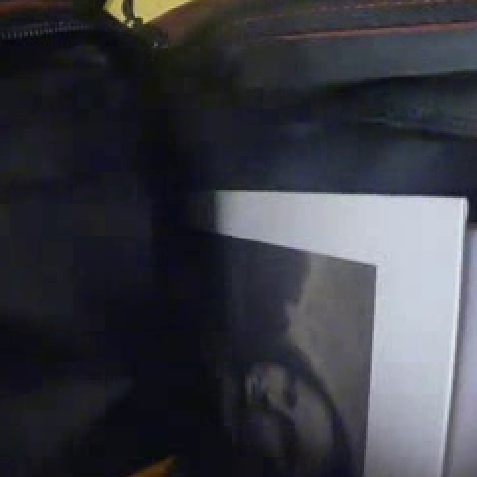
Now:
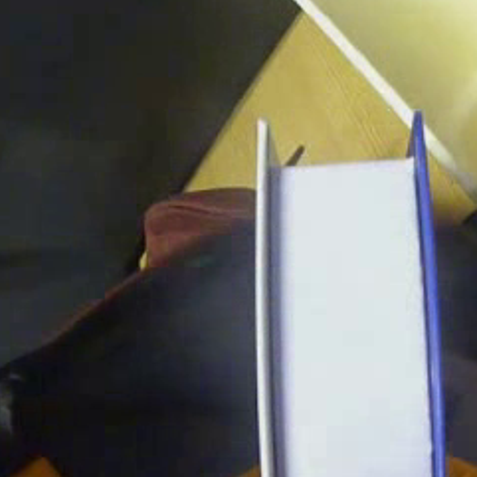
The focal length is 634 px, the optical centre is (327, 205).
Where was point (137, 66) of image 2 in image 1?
out of view
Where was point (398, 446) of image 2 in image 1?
moved
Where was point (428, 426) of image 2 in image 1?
moved
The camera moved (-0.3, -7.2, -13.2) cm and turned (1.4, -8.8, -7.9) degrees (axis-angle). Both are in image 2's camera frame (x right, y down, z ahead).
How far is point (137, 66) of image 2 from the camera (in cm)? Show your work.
Match in image 1: out of view, so can't triangulate
Depth ≈ 50.5 cm
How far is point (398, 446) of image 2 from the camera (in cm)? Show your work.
Match in image 1: it moved, so can't triangulate
Depth ≈ 11.4 cm
